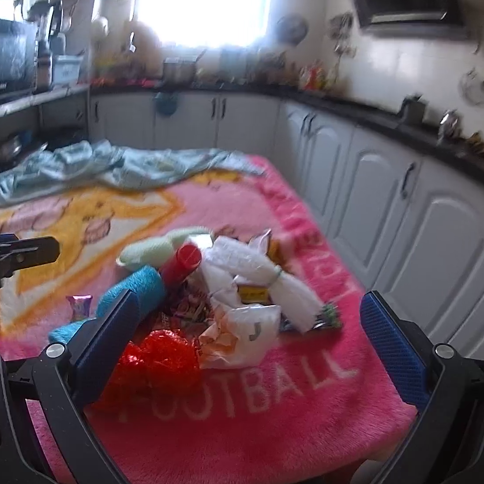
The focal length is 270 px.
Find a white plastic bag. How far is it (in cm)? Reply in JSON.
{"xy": [300, 303], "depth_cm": 27.4}
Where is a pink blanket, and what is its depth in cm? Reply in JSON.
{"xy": [320, 405], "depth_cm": 20.5}
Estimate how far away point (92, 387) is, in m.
0.065
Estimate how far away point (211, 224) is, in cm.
47.1
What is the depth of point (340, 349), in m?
0.264
